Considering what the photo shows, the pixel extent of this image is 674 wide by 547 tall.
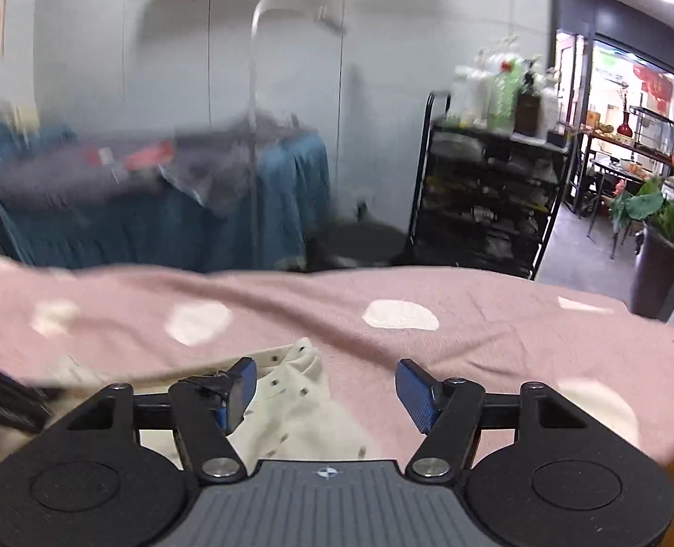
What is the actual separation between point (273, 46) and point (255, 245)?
2.827 feet

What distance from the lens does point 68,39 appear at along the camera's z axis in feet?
4.32

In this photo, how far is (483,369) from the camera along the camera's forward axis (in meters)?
0.23

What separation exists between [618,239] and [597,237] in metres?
0.30

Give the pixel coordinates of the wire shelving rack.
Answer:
(486, 198)

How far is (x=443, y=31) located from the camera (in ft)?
3.23

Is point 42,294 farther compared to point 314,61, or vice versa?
point 314,61

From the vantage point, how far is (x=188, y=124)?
1.43m

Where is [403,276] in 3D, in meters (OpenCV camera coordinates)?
(0.071, 0.003, 0.375)

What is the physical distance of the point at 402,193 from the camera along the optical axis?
1326 mm

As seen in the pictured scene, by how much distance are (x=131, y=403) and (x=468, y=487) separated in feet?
0.25

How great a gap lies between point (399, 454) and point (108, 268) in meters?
1.05

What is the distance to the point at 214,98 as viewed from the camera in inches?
52.67

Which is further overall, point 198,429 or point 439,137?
point 439,137

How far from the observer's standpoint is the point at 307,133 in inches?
43.41

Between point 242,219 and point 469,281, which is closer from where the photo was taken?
point 469,281

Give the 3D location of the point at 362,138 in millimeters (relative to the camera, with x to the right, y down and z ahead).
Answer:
(97, -503, 1267)

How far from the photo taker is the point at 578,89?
9.959 ft
